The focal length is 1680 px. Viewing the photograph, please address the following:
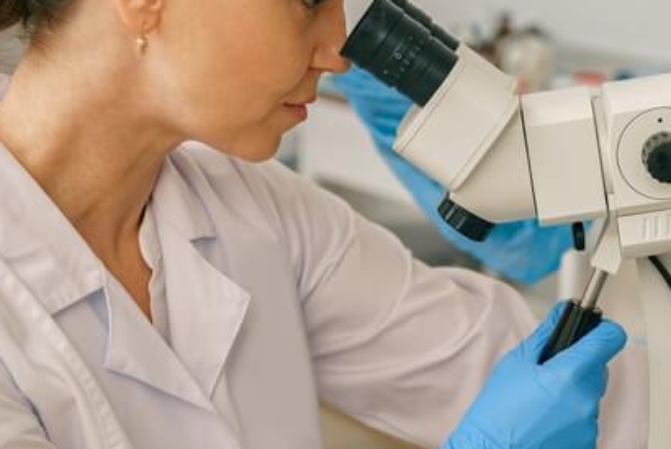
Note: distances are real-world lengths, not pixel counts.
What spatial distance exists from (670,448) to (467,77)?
0.94ft

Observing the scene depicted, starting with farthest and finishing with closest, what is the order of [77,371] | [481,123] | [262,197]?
[262,197]
[77,371]
[481,123]

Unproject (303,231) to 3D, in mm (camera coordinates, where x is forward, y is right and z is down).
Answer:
(1523, -29, 7)

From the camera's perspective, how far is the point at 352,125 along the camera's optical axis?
3409mm

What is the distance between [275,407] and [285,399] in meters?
0.02

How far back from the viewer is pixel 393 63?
1073mm

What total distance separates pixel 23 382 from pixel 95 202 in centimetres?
22

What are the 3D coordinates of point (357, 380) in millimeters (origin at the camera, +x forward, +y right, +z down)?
(1520, 20, 141)

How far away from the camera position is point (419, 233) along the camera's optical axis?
11.2 ft

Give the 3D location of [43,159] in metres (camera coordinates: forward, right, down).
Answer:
(1.36, -0.24, -0.05)

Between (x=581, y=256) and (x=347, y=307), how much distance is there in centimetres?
82

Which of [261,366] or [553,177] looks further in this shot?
[261,366]

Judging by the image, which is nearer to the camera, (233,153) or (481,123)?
(481,123)

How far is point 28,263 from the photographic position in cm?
129

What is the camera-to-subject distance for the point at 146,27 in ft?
4.23

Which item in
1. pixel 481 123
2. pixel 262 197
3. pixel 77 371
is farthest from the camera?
pixel 262 197

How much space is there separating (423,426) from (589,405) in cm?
31

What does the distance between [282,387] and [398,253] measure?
0.17 m

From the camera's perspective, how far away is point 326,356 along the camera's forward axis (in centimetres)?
153

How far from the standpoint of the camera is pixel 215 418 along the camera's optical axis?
1.36m

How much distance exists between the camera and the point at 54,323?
4.18ft

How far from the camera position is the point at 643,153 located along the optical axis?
40.6 inches

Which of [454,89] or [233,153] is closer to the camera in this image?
[454,89]
